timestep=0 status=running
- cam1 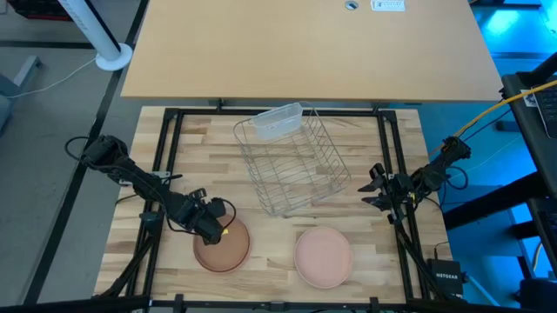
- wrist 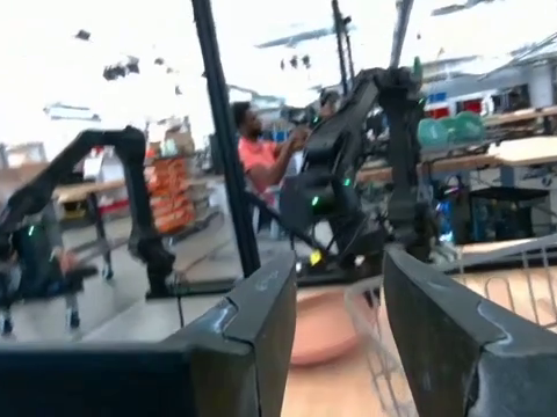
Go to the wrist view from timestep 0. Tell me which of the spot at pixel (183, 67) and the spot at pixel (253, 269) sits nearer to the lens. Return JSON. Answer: {"estimate": "spot at pixel (253, 269)"}
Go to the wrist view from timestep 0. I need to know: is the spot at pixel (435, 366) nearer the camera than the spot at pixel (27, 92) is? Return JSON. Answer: {"estimate": true}
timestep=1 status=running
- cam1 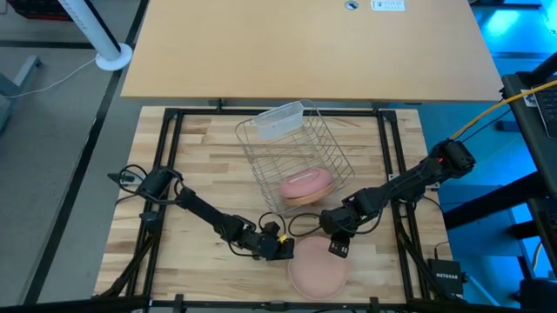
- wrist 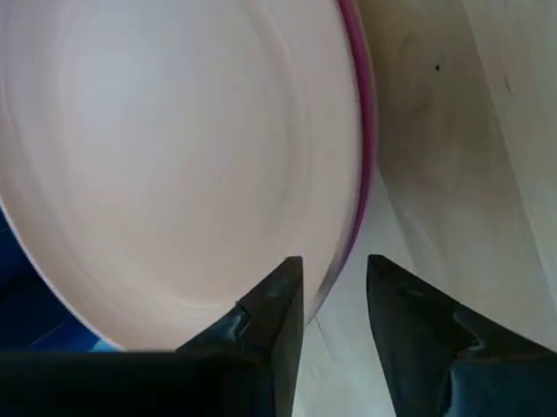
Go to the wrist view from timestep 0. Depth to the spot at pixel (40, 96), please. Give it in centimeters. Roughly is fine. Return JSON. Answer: {"estimate_cm": 376}
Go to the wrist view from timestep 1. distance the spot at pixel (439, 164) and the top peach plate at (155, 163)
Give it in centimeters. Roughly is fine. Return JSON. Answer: {"estimate_cm": 12}
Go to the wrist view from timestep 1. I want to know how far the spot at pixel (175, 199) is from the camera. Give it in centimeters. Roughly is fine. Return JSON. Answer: {"estimate_cm": 17}
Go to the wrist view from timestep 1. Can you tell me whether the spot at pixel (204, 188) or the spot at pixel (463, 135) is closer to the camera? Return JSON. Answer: {"estimate": "spot at pixel (463, 135)"}
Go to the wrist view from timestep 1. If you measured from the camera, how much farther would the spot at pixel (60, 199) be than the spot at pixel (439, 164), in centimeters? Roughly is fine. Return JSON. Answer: {"estimate_cm": 5}
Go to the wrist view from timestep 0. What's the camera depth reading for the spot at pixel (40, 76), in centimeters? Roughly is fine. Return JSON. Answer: {"estimate_cm": 376}
